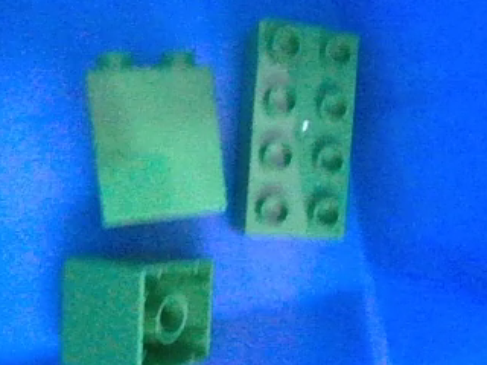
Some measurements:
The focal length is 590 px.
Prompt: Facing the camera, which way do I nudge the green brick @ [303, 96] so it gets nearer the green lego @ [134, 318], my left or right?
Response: right

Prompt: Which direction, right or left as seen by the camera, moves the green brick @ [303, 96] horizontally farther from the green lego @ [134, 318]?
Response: right

